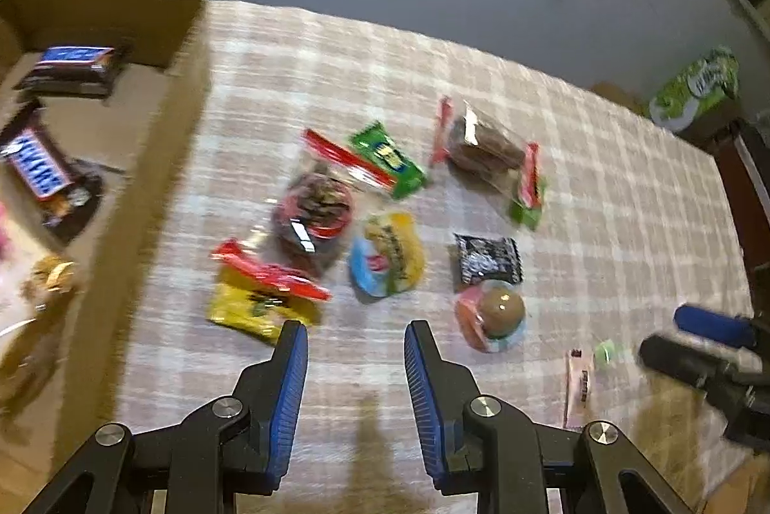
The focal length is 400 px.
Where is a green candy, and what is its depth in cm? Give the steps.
Location: (372, 143)
Endpoints: (362, 129), (413, 191)
Apparent size = √((413 - 362)² + (191 - 129)²) = 80 px
Physical size ≈ 4.8 cm
Depth = focal length · physical size / apparent size = 400 · 4.8 / 80 = 24.0 cm
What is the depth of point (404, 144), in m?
0.240
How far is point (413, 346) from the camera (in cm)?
10.8
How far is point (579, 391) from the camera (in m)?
0.207
